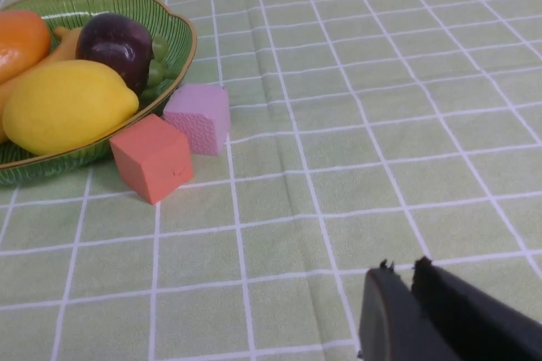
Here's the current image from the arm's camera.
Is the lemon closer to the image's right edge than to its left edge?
no

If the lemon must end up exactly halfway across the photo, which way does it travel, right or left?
right

